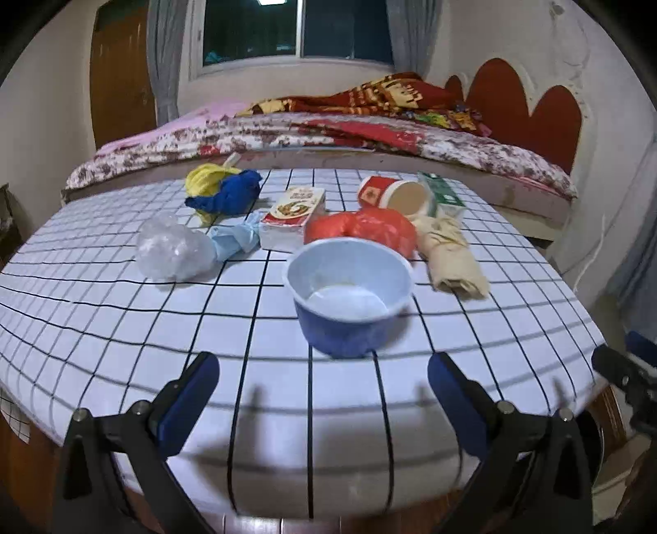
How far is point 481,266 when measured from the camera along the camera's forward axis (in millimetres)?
247

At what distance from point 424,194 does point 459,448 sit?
265 millimetres

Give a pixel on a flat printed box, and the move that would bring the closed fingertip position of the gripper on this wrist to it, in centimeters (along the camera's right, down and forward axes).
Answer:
[292,218], offset (-2.9, -9.8, 12.2)

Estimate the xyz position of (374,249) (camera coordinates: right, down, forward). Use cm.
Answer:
(4.0, -2.3, 18.3)

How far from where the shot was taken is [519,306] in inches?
7.76

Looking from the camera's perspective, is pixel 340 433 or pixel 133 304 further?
pixel 133 304

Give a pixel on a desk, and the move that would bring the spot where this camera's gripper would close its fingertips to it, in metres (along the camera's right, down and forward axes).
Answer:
(124, 329), offset (-0.176, 0.009, 0.040)

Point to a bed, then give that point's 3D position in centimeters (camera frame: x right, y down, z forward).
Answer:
(329,136), at (2.0, -33.6, 51.8)

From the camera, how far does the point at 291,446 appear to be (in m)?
0.119

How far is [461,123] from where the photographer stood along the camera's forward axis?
1.034m

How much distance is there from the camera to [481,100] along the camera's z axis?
1014 millimetres

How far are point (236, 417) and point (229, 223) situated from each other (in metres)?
0.253

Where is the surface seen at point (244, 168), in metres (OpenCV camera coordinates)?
(-0.181, -0.266, 0.534)

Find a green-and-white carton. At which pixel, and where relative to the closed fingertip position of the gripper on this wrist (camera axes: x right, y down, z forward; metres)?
[444,198], offset (0.147, -0.133, 0.131)

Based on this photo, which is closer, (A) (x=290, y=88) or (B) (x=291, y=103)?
(B) (x=291, y=103)

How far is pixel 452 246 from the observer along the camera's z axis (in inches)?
8.53

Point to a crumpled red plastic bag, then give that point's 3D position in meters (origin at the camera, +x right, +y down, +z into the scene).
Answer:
(366, 231), at (0.039, -0.043, 0.213)

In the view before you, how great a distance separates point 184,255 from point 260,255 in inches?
3.25

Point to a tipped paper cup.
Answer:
(395,196)

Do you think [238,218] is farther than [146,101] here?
No

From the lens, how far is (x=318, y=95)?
152.4 cm

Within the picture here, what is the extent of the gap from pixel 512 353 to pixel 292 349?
18.0cm

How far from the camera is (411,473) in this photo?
0.340ft
